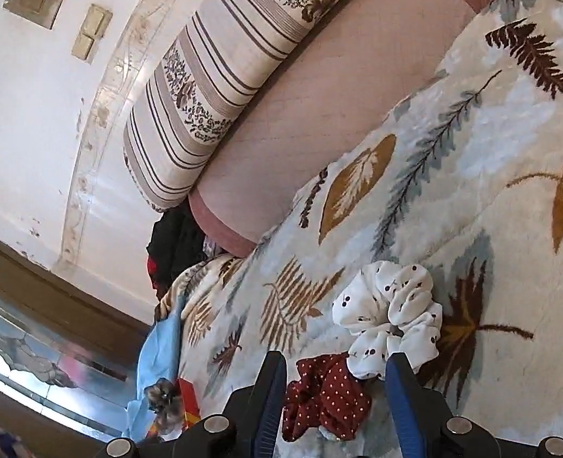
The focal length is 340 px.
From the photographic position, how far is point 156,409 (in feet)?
1.72

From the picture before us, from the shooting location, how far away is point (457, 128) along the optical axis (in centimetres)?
29.2

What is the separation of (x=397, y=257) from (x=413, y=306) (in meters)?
0.08

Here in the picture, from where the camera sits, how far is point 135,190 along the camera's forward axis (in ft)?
3.49

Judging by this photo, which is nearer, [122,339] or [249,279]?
[249,279]

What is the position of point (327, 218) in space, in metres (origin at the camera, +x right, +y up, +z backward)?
(0.059, 0.014, -0.429)

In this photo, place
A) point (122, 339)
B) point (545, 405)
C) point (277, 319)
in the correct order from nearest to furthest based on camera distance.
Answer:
1. point (545, 405)
2. point (277, 319)
3. point (122, 339)

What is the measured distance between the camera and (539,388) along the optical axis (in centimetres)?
11.7

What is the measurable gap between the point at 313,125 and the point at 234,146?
162mm

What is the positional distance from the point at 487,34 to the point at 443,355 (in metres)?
0.40

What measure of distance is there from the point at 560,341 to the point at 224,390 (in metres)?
0.42

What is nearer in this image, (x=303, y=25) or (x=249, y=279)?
(x=303, y=25)

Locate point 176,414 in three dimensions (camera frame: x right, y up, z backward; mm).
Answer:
(-192, -306, -489)

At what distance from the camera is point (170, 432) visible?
1.624ft

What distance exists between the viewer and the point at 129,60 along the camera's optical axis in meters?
0.78

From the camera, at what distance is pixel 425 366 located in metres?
0.20

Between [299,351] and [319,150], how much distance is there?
14.23 inches

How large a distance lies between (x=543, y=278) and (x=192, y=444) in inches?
7.54

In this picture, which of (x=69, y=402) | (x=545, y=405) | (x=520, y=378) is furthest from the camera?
(x=69, y=402)

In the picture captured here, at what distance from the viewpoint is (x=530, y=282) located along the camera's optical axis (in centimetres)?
15.4

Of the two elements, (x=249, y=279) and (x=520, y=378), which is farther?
(x=249, y=279)

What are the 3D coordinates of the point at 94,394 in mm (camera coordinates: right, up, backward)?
(-805, -633, -1100)

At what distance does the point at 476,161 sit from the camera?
24.4 cm
